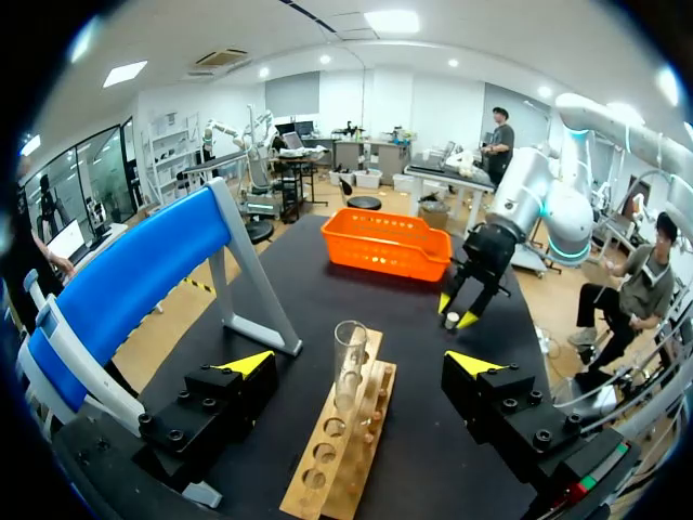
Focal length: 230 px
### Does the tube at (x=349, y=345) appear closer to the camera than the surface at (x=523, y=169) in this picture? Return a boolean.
true

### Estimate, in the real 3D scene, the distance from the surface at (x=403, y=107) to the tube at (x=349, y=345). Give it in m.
5.24 m

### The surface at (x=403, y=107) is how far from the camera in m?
3.91 m

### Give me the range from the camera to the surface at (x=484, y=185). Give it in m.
1.46 m

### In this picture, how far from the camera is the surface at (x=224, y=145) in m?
4.01 m

